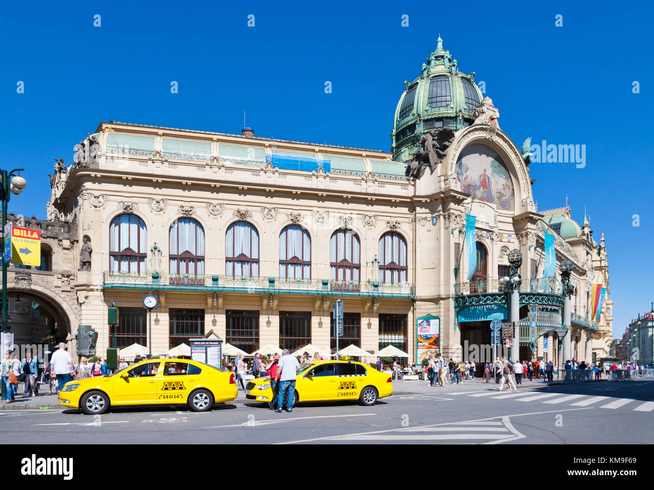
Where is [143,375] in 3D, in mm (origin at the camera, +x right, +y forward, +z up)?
(-5460, 18454, -3908)

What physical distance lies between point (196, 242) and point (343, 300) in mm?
11285

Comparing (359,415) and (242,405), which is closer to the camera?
(359,415)

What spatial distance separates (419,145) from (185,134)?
19192 millimetres

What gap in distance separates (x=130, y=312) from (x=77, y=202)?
27.2ft

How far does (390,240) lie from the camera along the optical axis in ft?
153

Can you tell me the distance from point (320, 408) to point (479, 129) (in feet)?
115

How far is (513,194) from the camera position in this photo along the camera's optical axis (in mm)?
52267

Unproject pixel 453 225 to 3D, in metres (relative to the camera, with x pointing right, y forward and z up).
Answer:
(9.44, 46.04, 1.43)

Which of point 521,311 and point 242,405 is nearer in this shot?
point 242,405

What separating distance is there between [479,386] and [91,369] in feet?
63.6

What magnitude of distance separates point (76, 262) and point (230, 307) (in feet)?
33.9

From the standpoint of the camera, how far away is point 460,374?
36821 mm

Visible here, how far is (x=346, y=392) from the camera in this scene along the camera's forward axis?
20139 mm

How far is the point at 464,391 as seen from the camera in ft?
94.6

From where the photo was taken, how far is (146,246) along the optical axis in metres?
40.5

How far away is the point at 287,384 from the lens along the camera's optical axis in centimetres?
1830

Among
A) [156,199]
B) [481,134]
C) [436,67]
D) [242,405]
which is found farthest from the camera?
[436,67]

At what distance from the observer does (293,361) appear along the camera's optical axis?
18.0m

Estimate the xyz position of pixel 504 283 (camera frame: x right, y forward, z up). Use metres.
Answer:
(12.63, 43.96, -2.76)

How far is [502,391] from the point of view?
94.7ft
